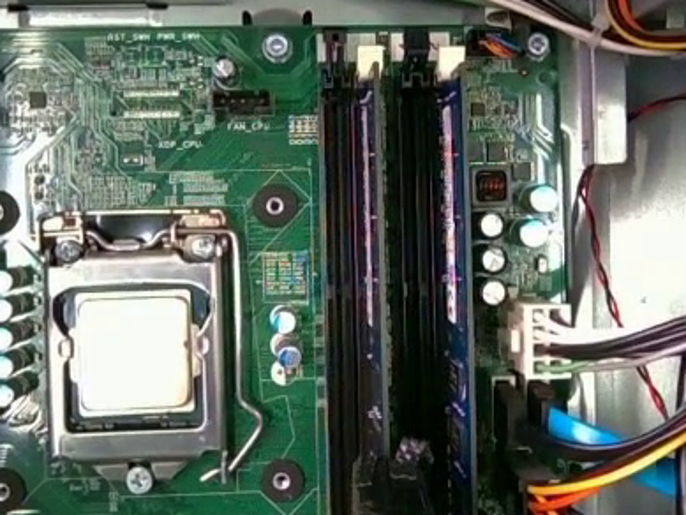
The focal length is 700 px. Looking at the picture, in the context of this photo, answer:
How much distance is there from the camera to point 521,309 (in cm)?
17.7

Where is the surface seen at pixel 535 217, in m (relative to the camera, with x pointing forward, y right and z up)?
(0.192, 0.053, 0.011)

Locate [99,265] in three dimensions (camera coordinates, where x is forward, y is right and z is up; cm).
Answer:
(18.4, -6.4, -0.2)

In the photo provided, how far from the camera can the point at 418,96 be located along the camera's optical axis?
0.595ft

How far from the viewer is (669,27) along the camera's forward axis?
0.185 m

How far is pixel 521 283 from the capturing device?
0.641 feet

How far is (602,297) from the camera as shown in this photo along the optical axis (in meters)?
0.209

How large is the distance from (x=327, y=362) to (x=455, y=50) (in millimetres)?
88

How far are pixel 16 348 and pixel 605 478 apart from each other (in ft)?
0.491

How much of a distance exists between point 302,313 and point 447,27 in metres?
0.089

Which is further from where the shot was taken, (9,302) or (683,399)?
(9,302)

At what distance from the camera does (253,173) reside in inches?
7.50

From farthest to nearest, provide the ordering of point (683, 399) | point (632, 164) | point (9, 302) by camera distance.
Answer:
point (632, 164) > point (9, 302) > point (683, 399)

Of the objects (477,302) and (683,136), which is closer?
(477,302)

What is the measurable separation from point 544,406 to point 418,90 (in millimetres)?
87

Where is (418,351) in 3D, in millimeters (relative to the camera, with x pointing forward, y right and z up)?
(190, 20, -25)

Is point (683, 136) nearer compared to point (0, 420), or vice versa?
point (0, 420)

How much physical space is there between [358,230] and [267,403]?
54 millimetres

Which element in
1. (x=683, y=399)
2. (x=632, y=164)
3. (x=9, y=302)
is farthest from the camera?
(x=632, y=164)

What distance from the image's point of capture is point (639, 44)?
175 millimetres

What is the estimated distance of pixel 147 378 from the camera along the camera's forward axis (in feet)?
0.611

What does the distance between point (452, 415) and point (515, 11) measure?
0.108 metres

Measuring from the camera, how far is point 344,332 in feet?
0.621
